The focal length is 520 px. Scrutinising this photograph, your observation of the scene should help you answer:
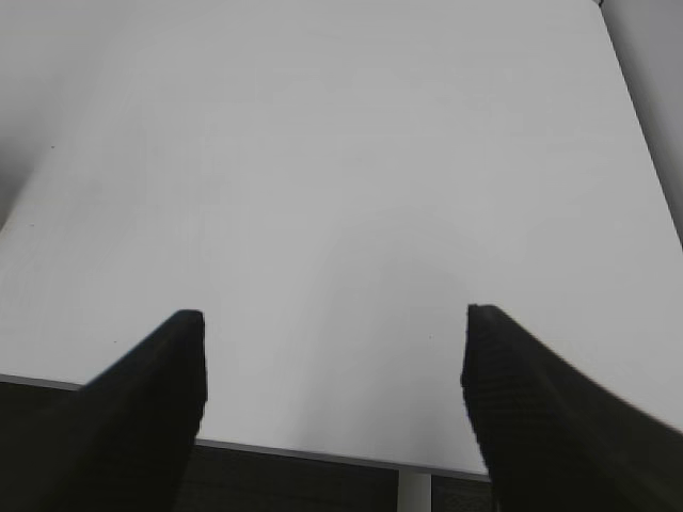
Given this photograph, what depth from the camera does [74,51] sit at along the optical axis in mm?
553

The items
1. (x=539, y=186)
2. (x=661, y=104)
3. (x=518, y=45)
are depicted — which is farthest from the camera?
(x=518, y=45)

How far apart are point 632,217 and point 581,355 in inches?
6.10

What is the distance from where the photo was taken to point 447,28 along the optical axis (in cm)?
62.1

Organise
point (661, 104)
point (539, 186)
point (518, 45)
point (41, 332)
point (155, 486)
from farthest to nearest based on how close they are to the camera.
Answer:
point (518, 45) > point (661, 104) > point (539, 186) > point (41, 332) > point (155, 486)

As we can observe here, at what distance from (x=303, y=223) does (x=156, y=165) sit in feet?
0.477

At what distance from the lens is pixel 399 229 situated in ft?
1.454

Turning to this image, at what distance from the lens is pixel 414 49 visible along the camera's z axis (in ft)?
1.945

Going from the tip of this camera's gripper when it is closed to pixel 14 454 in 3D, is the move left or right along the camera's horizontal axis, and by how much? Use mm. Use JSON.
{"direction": "left", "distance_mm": 41}

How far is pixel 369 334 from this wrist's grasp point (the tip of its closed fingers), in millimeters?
269

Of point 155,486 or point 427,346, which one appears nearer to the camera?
point 155,486

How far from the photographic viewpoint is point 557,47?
24.05 inches

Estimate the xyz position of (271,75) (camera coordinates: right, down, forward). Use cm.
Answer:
(-7.6, -17.0, 55.1)

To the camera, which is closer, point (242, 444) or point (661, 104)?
point (242, 444)

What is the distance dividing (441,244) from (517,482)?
34.9 centimetres

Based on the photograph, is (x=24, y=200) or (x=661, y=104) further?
(x=661, y=104)

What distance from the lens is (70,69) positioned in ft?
1.758

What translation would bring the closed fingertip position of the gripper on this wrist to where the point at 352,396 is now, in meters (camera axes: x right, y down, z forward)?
(0.007, 0.084, 0.237)

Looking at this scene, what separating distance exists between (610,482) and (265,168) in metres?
0.435

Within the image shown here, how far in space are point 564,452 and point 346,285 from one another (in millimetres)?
335

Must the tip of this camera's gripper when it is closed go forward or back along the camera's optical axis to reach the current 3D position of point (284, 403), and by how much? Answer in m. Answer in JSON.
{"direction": "forward", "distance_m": 0.232}

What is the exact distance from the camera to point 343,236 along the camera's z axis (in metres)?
0.436

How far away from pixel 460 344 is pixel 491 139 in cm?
22.5

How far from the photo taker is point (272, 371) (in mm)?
365

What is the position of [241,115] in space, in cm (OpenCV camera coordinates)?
(-10.0, -11.8, 51.3)

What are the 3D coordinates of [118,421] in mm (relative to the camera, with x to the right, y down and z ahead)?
(-32, 27, 76)

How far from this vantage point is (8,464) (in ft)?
0.212
